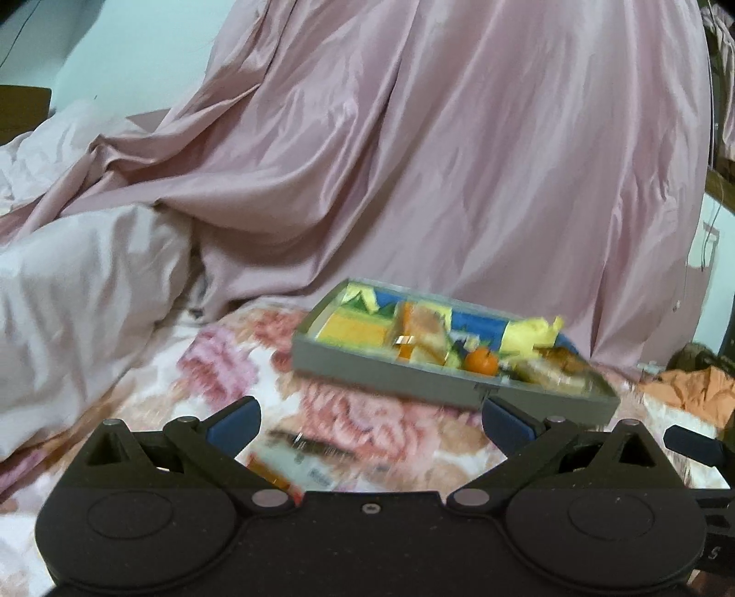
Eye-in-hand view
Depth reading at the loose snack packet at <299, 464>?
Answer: Somewhere near 26.7 centimeters.
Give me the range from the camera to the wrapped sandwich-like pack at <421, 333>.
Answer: Looks like 33.1 centimeters.
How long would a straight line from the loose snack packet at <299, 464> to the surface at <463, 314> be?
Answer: That's roughly 36.2 centimeters.
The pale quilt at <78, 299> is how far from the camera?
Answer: The depth is 22.9 centimeters.
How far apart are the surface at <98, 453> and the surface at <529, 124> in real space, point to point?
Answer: I get 68.0 centimeters.
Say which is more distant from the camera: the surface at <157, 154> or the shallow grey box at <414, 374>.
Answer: the surface at <157, 154>
